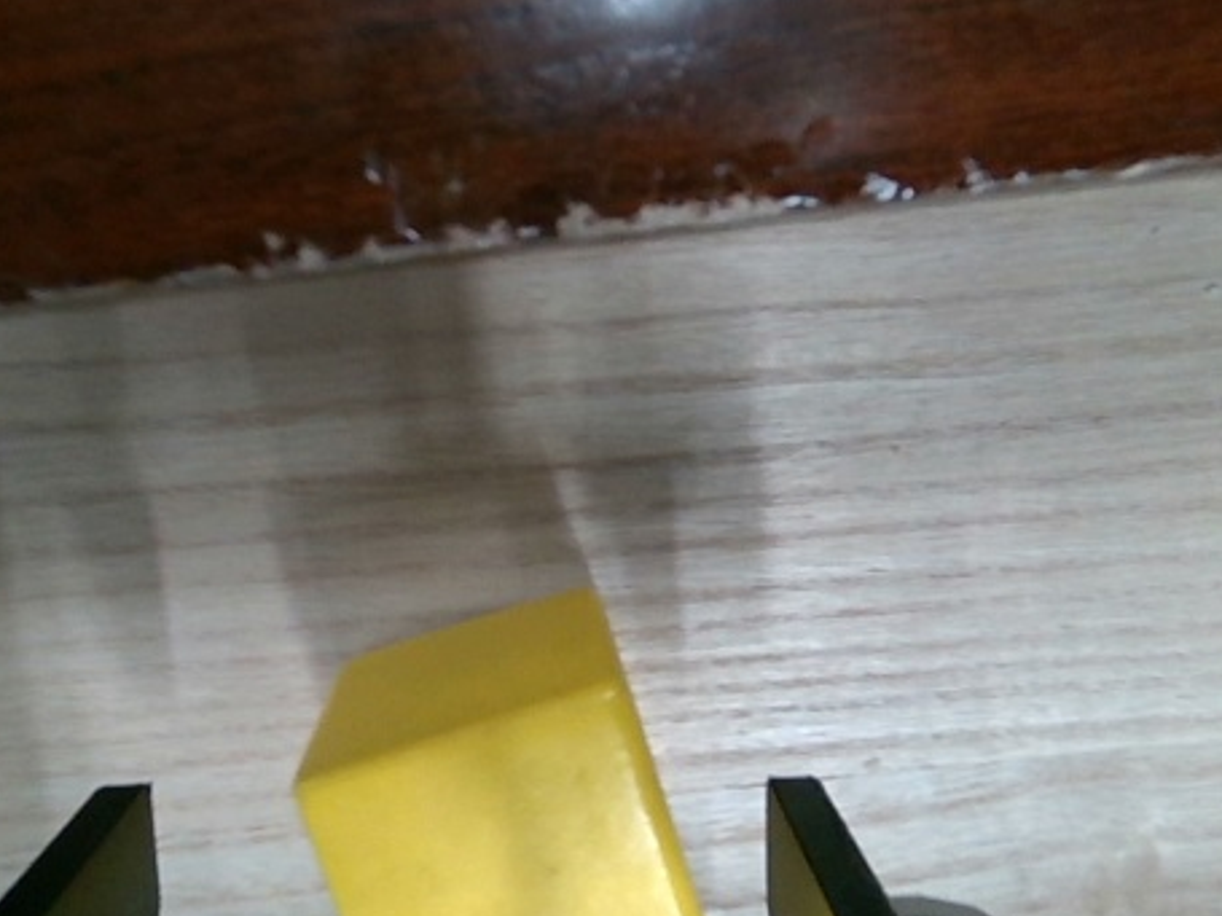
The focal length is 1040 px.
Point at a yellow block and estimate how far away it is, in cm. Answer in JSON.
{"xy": [479, 791], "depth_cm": 14.3}
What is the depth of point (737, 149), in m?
0.094
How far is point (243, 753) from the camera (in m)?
0.193
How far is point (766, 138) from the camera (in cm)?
9.4
